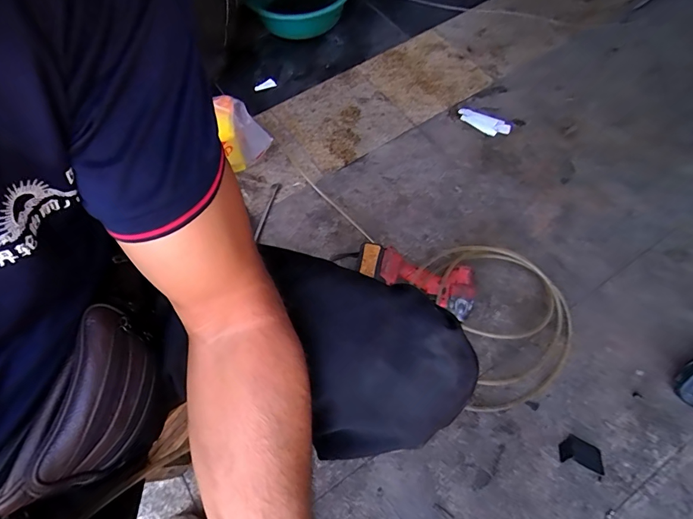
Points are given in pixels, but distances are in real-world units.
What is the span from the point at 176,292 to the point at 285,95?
1044mm

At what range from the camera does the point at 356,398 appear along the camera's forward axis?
0.313m

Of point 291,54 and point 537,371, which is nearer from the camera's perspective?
point 537,371

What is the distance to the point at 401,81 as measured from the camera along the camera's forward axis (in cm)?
113.2

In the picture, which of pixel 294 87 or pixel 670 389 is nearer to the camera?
pixel 670 389

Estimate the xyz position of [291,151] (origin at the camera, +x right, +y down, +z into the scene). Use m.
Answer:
(-0.151, -0.292, 1.070)

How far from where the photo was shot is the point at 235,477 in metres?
0.278

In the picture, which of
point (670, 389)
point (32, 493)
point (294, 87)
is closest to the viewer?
point (32, 493)

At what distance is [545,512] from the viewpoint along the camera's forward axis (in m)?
0.704

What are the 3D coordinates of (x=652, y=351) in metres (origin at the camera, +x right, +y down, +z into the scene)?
(0.622, 0.187, 0.823)

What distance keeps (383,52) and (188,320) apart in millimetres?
1168

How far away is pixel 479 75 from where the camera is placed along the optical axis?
1.195 meters

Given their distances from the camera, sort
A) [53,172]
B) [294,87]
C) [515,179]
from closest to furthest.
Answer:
[53,172] < [515,179] < [294,87]

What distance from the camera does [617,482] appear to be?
0.725m

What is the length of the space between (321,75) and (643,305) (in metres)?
1.037

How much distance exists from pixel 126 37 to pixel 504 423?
2.735 feet

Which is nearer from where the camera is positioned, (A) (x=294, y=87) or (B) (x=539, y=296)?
(B) (x=539, y=296)

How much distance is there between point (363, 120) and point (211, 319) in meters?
0.938

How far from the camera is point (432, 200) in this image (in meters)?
0.988

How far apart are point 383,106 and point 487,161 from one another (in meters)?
0.323

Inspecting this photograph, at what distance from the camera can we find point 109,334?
0.331 m

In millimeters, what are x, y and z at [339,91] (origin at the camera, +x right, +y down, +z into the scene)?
(-22, -485, 1151)

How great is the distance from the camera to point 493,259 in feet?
2.897
